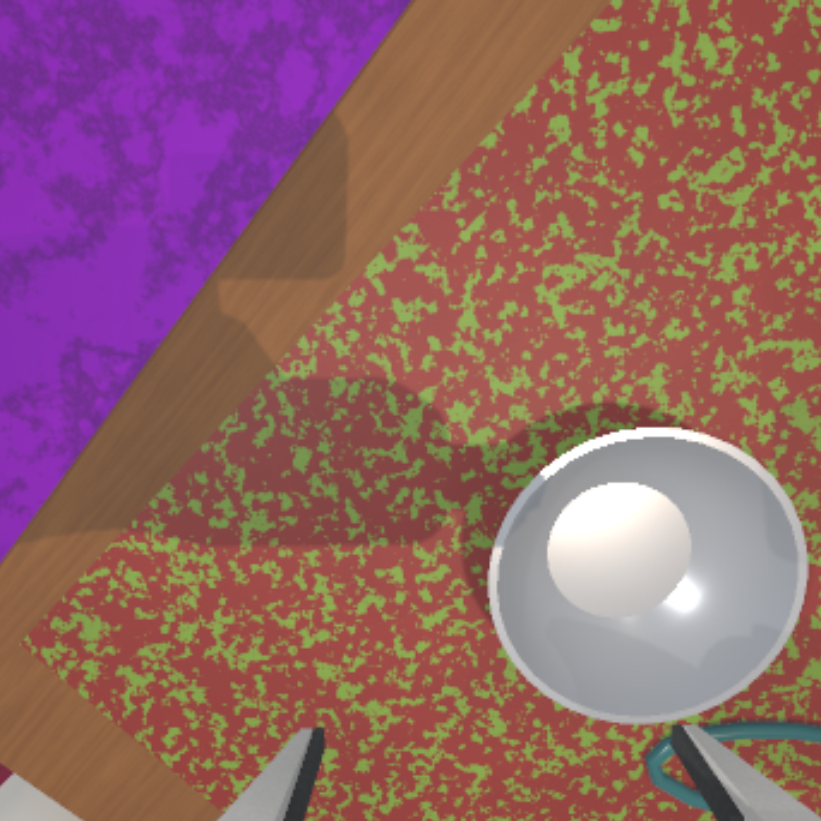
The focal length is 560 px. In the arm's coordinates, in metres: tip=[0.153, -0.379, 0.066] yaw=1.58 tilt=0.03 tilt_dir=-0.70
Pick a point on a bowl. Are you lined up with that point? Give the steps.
Bowl: at (646, 574)
Spot straight below the gripper: (470, 530)
Offset right in the picture ≈ 0.069 m
Offset up in the picture ≈ -0.018 m
Picture right, in the arm's axes = (cos(yaw), sin(yaw)) = (cos(1.58), sin(1.58)) = (-0.009, 1.000)
Picture up, in the arm's axes = (-sin(yaw), cos(yaw)) = (-1.000, -0.009)
Move = offset right * picture right + offset up * picture up = 0.069 * (-0.009, 1.000) + (-0.018) * (-1.000, -0.009) = (0.017, 0.069) m
New position = tip + move = (0.153, -0.379) + (0.017, 0.069) = (0.170, -0.310) m
Distance to move = sqrt(0.017^2 + 0.069^2) = 0.071 m
Lined up (within 0.02 m)? 0.071 >= 0.02, so no
